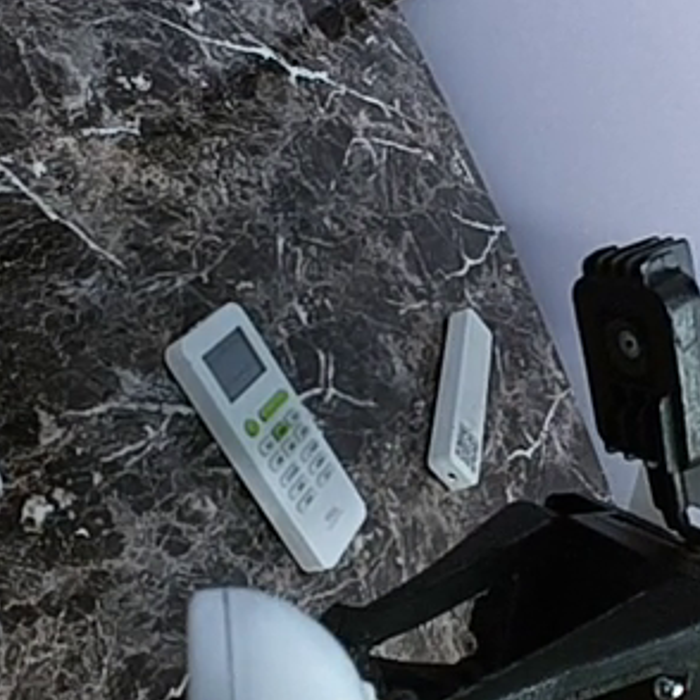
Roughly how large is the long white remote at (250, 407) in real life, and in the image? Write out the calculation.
Actual span ≈ 13.8 cm
Endpoints: (197, 325), (343, 551)
Apparent span = √((343 - 197)² + (551 - 325)²) = 269 px
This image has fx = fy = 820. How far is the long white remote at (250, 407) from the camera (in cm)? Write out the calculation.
Depth = focal length · actual span / apparent span = 820 · 13.8 / 269 = 42.1 cm
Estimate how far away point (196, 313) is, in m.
0.42
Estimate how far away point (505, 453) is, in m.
0.61
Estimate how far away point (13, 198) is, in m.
0.35
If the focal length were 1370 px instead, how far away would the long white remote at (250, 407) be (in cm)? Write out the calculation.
Depth = focal length · actual span / apparent span = 1370 · 13.8 / 269 = 70.3 cm
